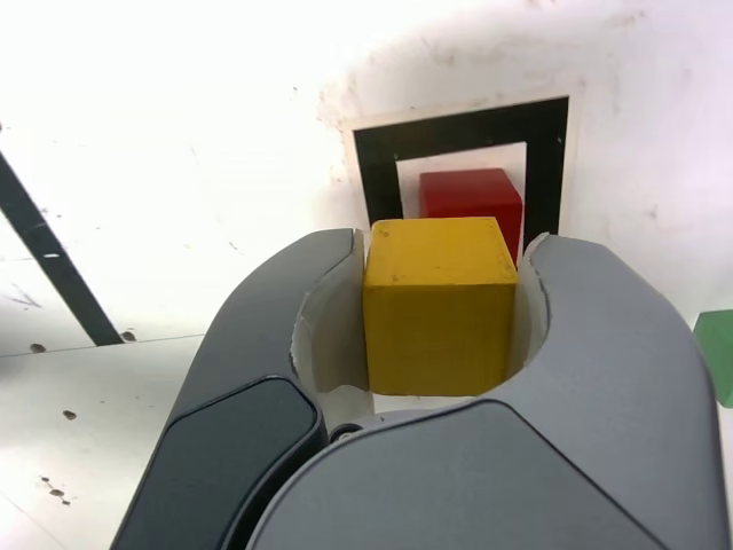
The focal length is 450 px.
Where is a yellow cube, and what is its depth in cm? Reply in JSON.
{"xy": [441, 307], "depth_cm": 11.2}
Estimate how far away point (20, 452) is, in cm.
35.5
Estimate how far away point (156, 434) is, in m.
0.340
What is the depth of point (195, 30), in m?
0.185
